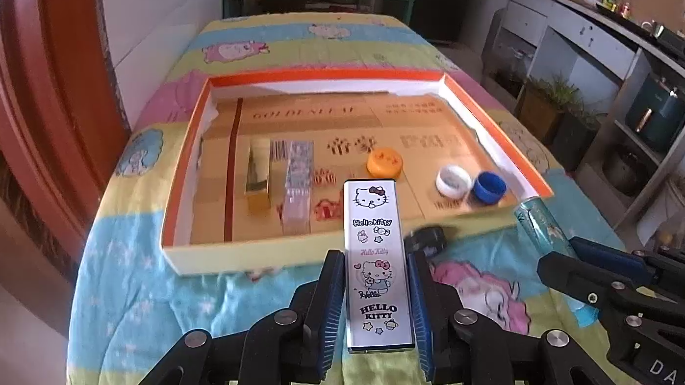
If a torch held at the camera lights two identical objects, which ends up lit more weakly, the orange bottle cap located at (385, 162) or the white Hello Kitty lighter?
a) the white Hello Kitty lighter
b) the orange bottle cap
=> b)
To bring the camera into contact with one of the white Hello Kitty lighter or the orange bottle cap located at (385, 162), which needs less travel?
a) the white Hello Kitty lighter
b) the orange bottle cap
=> a)
